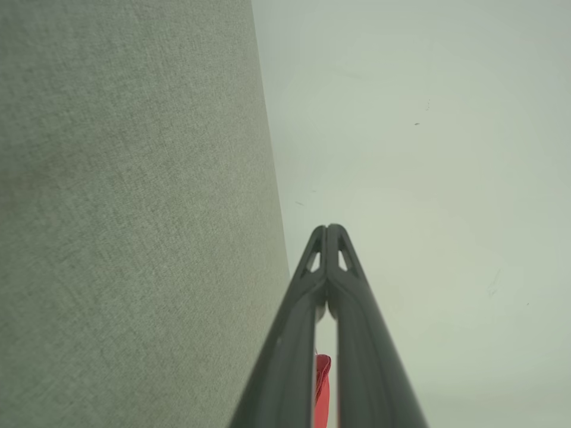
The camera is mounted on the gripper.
How far is the surface at (372,97) to the surface at (153,251)?
[a] 1165 mm
[b] 746 mm
[c] 478 mm
[d] 1819 mm
c

Can you measure the surface at (66,408) to the surface at (419,149)?
[a] 596 mm
[b] 977 mm
a

At what distance from the camera does the surface at (153,251) appear?
[a] 112 mm
[b] 186 mm
b

